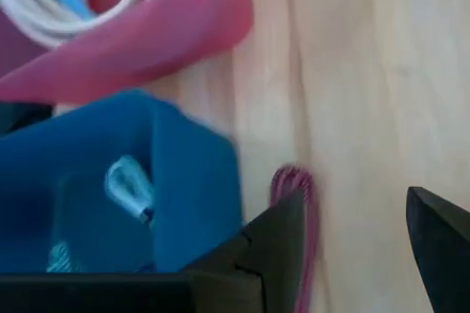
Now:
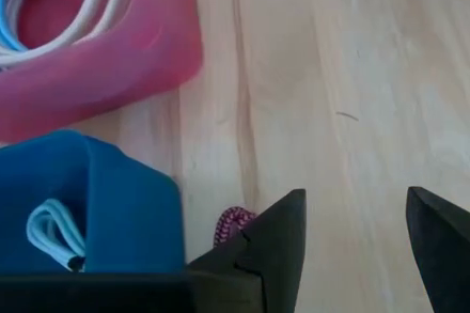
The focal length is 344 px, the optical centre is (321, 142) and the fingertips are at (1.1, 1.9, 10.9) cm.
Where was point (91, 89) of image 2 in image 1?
[151, 50]
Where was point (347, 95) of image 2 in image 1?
[403, 49]
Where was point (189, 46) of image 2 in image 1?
[239, 6]
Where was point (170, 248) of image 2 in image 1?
[228, 205]
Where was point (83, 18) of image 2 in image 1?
out of view
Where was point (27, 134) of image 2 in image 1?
[100, 93]
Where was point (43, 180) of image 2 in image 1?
[115, 137]
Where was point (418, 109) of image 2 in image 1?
out of view
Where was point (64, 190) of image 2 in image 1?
[136, 147]
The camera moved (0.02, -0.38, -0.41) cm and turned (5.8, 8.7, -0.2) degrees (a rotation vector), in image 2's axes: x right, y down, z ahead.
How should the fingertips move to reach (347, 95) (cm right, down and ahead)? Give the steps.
Match in image 1: (403, 49)
Lens distortion: small
Corrected for the turn = (403, 49) rotated by (-5.8, -8.7, 0.2) degrees = (348, 87)
Disparity in y = 87 - 95 = -8 px, too small to triangulate
Depth ≈ 19.2 cm
Right of the camera = (x - centre x) × depth / focal length = (347 - 321) × 19.2 / 344 = 1.5 cm
Down from the camera = (y - centre y) × depth / focal length = (95 - 142) × 19.2 / 344 = -2.6 cm
From the fingertips = (right, down, depth) - fingertips = (1.5, -2.6, 19.2) - (1.1, 1.9, 10.9) = (0.4, -4.5, 8.3) cm
Between the fingers? no
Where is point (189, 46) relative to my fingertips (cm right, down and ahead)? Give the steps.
Match in image 1: (239, 6)
Lens distortion: small
Corrected for the turn = (239, 6) rotated by (-5.8, -8.7, 0.2) degrees = (186, 39)
Disparity in y = 39 - 46 = -7 px, too small to triangulate
Depth ≈ 20.7 cm
Right of the camera = (x - centre x) × depth / focal length = (189 - 321) × 20.7 / 344 = -7.9 cm
Down from the camera = (y - centre y) × depth / focal length = (46 - 142) × 20.7 / 344 = -5.8 cm
From the fingertips = (right, down, depth) - fingertips = (-7.9, -5.8, 20.7) - (1.1, 1.9, 10.9) = (-9.0, -7.7, 9.8) cm
Between the fingers? no
